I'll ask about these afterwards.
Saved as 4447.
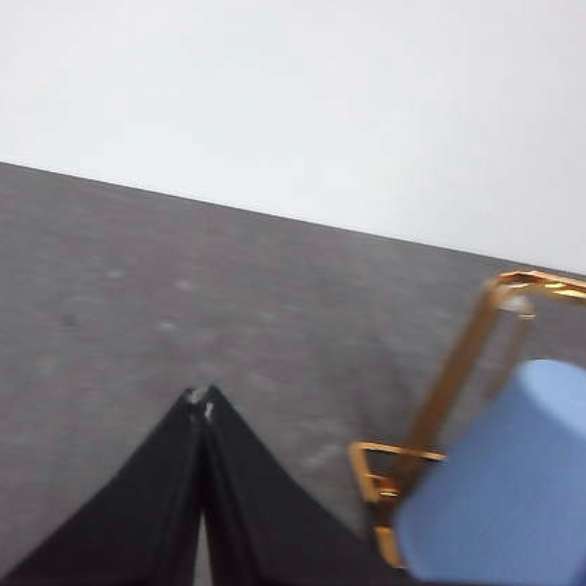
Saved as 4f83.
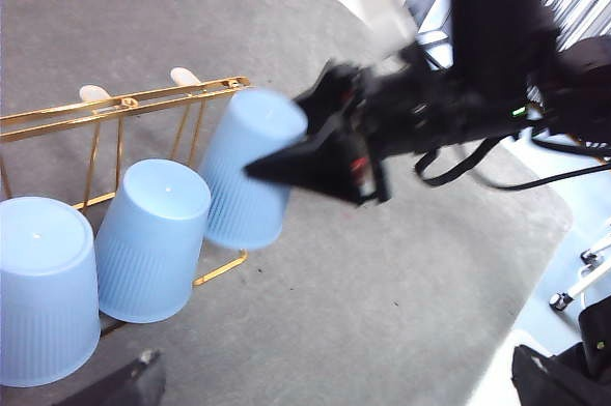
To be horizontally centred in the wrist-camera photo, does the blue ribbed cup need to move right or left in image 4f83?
right
